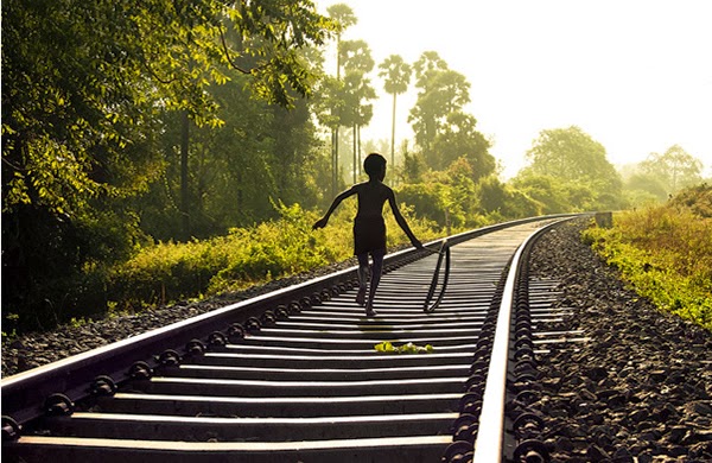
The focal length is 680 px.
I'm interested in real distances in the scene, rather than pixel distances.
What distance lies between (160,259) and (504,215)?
32252mm

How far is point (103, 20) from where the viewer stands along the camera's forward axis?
6.95 m

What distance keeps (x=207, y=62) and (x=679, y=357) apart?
272 inches

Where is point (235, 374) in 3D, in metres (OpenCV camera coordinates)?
(-0.72, 0.85, 4.07)

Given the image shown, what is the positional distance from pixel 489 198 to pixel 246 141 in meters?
19.4

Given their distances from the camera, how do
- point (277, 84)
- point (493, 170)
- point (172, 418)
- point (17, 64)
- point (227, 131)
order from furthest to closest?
1. point (493, 170)
2. point (227, 131)
3. point (277, 84)
4. point (17, 64)
5. point (172, 418)

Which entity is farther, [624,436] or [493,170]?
[493,170]

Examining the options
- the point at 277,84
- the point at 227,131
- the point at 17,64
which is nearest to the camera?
the point at 17,64

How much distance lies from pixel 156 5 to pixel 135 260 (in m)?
13.9

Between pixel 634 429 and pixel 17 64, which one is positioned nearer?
pixel 634 429

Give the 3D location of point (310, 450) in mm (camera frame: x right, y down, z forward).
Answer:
(-176, 841, 2629)

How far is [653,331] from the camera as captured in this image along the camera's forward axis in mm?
5895

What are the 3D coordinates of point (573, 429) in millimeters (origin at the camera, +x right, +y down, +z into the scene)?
(988, 896, 3104)

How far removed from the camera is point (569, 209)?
2517 inches

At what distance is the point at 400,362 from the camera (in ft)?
14.5

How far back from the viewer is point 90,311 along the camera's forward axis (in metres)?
17.0

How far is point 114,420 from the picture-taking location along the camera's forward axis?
10.0 feet

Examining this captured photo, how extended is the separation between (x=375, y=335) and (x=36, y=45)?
4.81m

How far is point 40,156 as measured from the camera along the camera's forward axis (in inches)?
361

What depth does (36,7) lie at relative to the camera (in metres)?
6.97

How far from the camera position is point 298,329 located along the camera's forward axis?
5758 mm

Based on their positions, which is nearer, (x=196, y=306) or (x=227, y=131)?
(x=196, y=306)

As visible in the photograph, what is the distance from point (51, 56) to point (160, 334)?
4.43 metres
